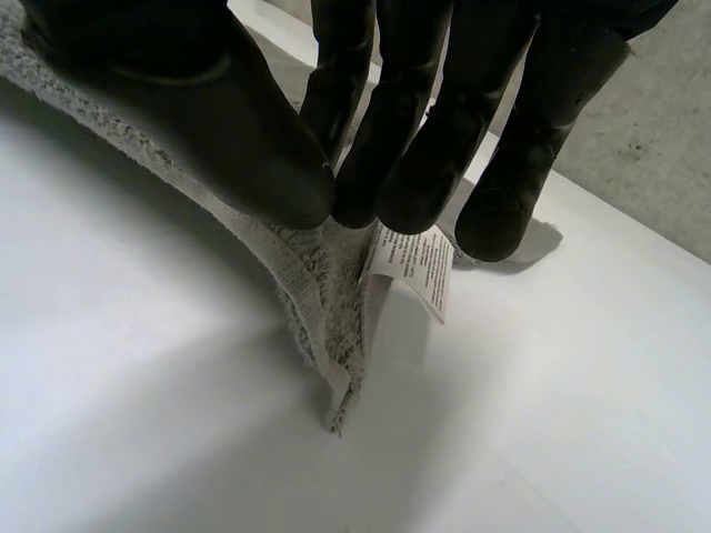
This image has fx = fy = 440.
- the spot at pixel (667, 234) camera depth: 0.565 metres
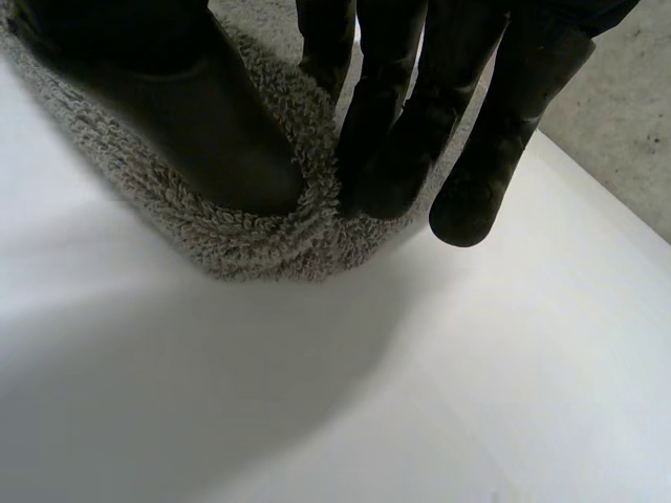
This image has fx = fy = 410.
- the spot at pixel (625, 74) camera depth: 0.521 metres
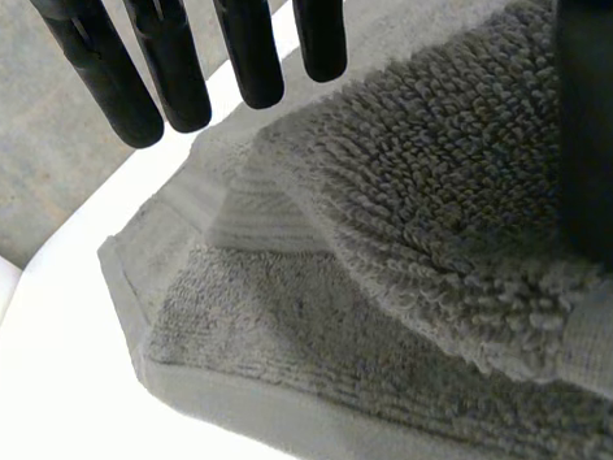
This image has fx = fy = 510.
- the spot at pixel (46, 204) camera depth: 0.669 metres
